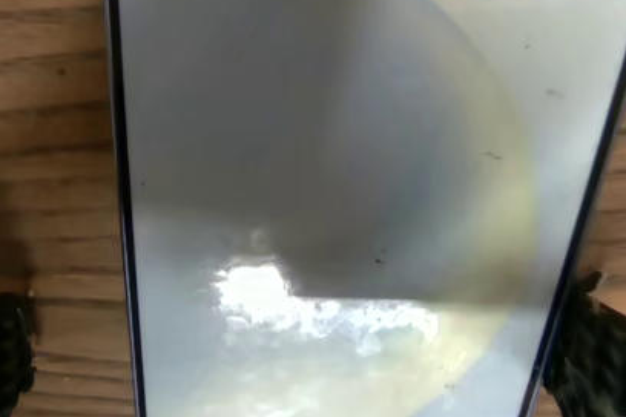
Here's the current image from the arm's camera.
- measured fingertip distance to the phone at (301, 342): 0.3 inches
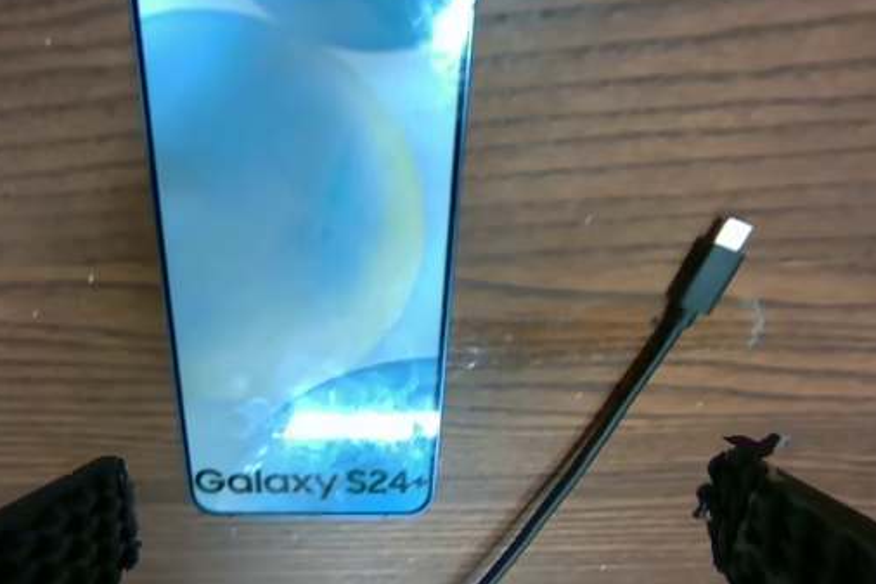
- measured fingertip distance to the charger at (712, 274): 4.4 inches
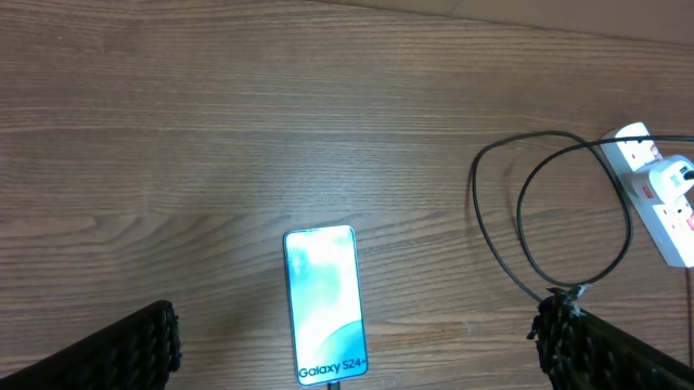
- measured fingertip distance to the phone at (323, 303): 11.2 inches
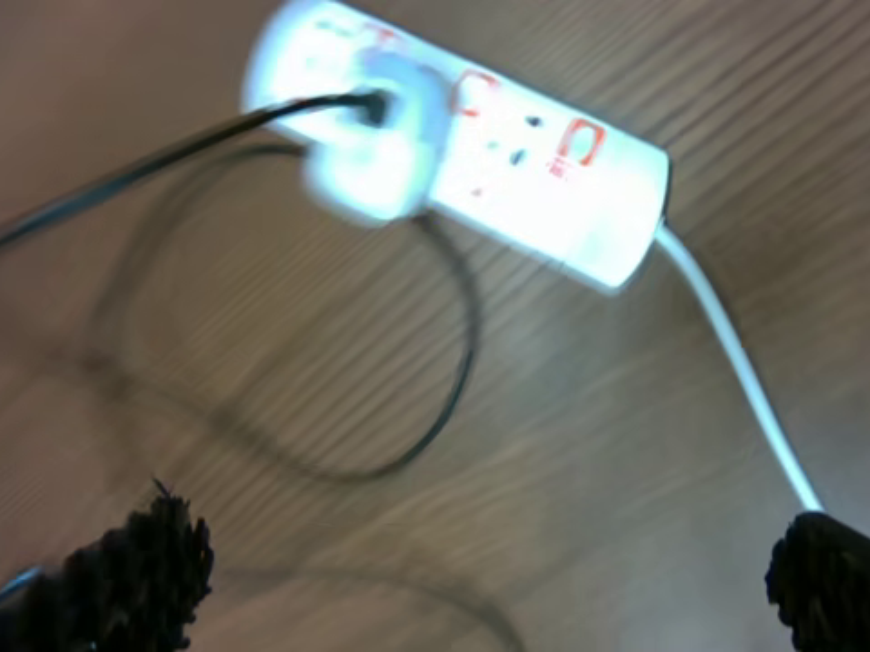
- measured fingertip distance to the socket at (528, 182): 8.0 inches
